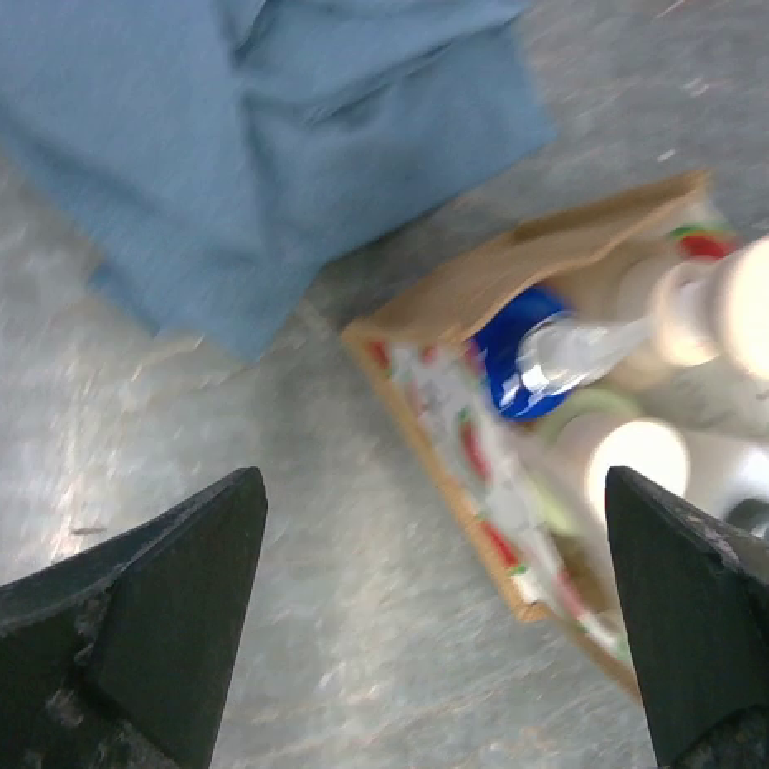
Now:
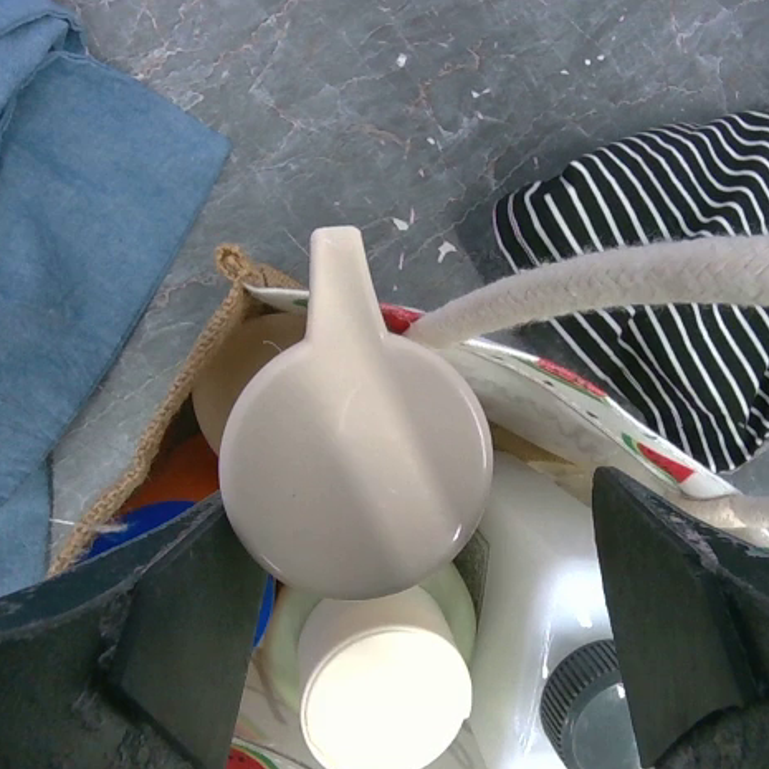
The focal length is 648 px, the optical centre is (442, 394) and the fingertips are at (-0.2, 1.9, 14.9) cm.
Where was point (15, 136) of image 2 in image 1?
[457, 51]
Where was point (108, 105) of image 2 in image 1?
[507, 68]
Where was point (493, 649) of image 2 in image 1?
[698, 483]
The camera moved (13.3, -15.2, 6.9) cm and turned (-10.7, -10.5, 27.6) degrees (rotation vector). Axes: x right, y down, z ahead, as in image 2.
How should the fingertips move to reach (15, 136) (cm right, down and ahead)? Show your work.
Match in image 1: (457, 51)
Lens distortion: small
Corrected for the turn = (457, 51) rotated by (10.7, 10.5, -27.6) degrees = (369, -109)
Disparity in x = 369 − 15 = 354 px
Pixels from centre = 369 − 442 = -73 px
Depth = (focal length × move right − pixels from centre × move ahead) ÷ disparity = (648 × 13.3 − (-73) × 6.9) ÷ 354 = (8618.4 − (-503.7)) ÷ 354 = 9122.1 ÷ 354 = 25.8 cm
Right of the camera ≈ -17.2 cm
Down from the camera ≈ -10.4 cm
From the fingertips = (right, down, depth) − fingertips = (-17.2, -10.4, 25.8) − (-0.2, 1.9, 14.9) = (-17.0, -12.3, 10.9) cm
Between the fingers? no
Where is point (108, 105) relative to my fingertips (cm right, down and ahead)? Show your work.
Match in image 1: (507, 68)
Lens distortion: small
Corrected for the turn = (507, 68) rotated by (10.7, 10.5, -27.6) degrees = (426, -125)
Disparity in x = 426 − 108 = 318 px
Pixels from centre = 426 − 442 = -16 px
Depth = (focal length × move right − pixels from centre × move ahead) ÷ disparity = (648 × 13.3 − (-16) × 6.9) ÷ 318 = (8618.4 − (-110.4)) ÷ 318 = 8728.8 ÷ 318 = 27.4 cm
Right of the camera ≈ -14.3 cm
Down from the camera ≈ -12.4 cm
From the fingertips = (right, down, depth) − fingertips = (-14.3, -12.4, 27.4) − (-0.2, 1.9, 14.9) = (-14.1, -14.3, 12.5) cm
Between the fingers? no
